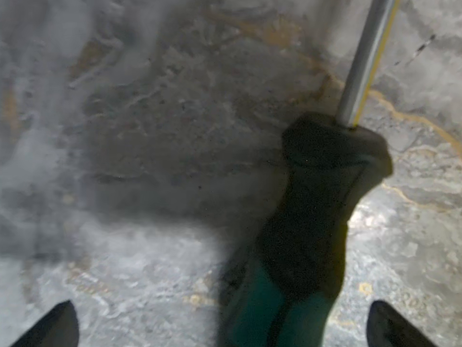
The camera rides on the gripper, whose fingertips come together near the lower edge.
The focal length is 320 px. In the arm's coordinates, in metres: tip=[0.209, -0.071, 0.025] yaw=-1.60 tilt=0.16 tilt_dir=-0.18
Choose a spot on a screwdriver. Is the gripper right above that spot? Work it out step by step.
Screwdriver: pixel (275, 315)
Spot straight below the gripper: (225, 331)
Gap right in the image ≈ 0.013 m
Gap up in the image ≈ 0.011 m
Image right, in the arm's axes = (cos(yaw), sin(yaw)) = (cos(-1.60), sin(-1.60)) = (-0.029, -1.000)
Image up, in the arm's axes = (-sin(yaw), cos(yaw)) = (1.000, -0.029)
Move = gap right × image right + gap up × image up = 0.013 × (-0.029, -1.000) + 0.011 × (1.000, -0.029) = (0.011, -0.013) m
New position = tip + move = (0.209, -0.071) + (0.011, -0.013) = (0.220, -0.084) m
Distance to move = √(0.011² + (-0.013)²) = 0.017 m
Lined up (within 0.02 m)? 0.017 < 0.02, so yes
